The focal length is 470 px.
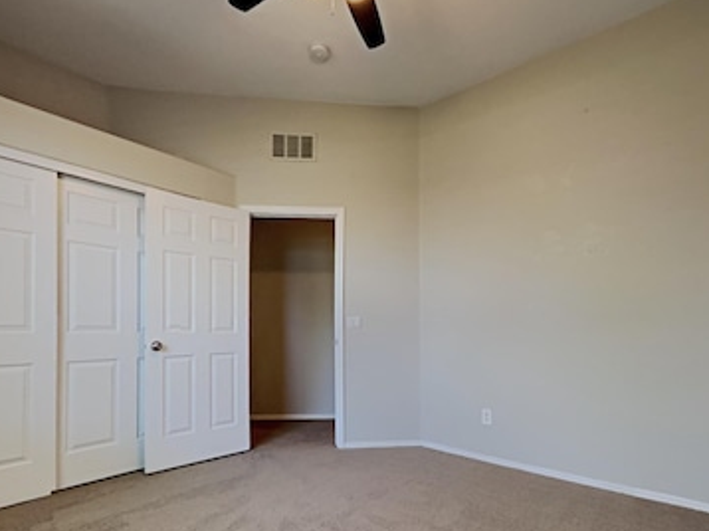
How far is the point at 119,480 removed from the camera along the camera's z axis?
9.95 ft

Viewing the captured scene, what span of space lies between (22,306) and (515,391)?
125 inches

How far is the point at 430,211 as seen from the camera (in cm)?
400

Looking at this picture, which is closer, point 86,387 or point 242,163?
point 86,387

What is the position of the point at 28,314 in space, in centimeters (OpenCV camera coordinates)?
(-187, 31, 286)

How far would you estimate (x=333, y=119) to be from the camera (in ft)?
13.6

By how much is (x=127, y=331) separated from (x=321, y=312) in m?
2.59

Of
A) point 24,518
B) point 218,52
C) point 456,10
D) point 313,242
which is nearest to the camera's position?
point 24,518

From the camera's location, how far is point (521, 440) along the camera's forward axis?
3147mm

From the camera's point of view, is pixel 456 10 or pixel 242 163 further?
pixel 242 163

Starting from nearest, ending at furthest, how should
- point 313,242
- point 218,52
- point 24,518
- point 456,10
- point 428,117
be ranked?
point 24,518 → point 456,10 → point 218,52 → point 428,117 → point 313,242

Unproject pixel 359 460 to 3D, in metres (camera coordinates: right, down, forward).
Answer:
(0.05, 1.49, 3.38)

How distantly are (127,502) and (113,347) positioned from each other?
1035mm

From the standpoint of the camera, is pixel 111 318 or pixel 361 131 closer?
pixel 111 318

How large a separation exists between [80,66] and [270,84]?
4.32ft

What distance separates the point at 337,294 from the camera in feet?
13.1

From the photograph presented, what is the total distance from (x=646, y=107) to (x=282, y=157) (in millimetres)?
2647

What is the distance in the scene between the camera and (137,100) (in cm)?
401

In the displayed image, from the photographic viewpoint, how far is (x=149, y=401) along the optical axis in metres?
3.25

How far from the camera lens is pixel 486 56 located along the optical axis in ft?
11.1

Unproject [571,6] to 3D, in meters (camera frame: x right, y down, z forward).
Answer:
(1.28, -1.47, 2.85)

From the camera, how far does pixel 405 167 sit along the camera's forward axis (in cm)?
413

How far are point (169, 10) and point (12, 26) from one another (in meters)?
1.05
